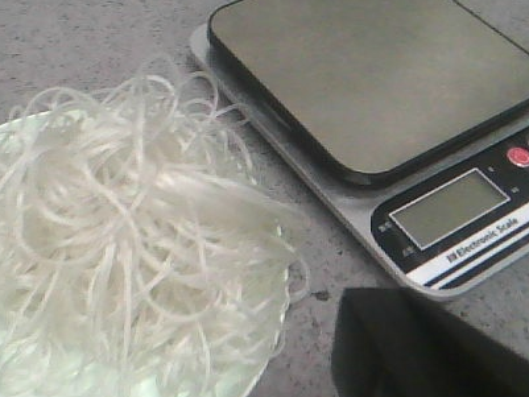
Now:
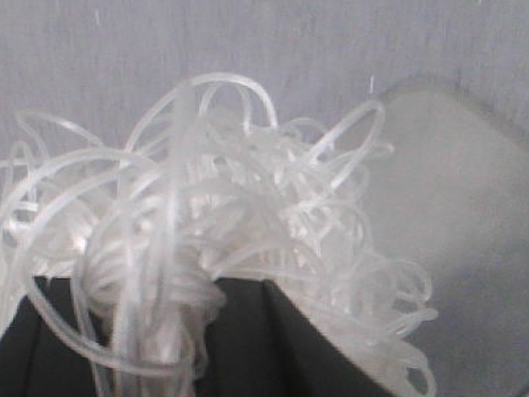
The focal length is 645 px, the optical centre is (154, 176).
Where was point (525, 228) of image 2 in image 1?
[444, 55]
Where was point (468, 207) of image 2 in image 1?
[400, 37]
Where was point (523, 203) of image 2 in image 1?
[444, 38]
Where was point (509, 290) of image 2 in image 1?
[423, 93]
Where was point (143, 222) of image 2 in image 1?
moved
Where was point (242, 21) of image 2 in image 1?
out of view
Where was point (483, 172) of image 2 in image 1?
[416, 15]
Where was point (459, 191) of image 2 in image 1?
[394, 26]
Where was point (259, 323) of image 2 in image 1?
on the gripper
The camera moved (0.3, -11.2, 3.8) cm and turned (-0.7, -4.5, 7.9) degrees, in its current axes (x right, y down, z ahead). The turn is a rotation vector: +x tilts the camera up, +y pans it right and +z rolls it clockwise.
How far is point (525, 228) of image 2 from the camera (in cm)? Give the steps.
In image 1: (444, 55)
Lens distortion: small
With the camera's turn undone = (444, 55) rotated by (0.7, 4.5, -7.9) degrees = (487, -2)
Disparity in y = -2 − 228 = -230 px
Pixels from centre = -2 − 176 = -178 px
Depth = (focal length × move down − pixels from centre × move ahead) / disparity = (645 × (-11.2) − (-178) × 3.8) / (-230) = (-7224 − (-676.4)) / (-230) = -6547.6 / (-230) = 28.5 cm
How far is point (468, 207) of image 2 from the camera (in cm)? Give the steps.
In image 1: (400, 37)
Lens distortion: small
With the camera's turn undone = (400, 37) rotated by (0.7, 4.5, -7.9) degrees = (438, -13)
Disparity in y = -13 − 207 = -220 px
Pixels from centre = -13 − 176 = -189 px
Depth = (focal length × move down − pixels from centre × move ahead) / disparity = (645 × (-11.2) − (-189) × 3.8) / (-220) = (-7224 − (-718.2)) / (-220) = -6505.8 / (-220) = 29.6 cm
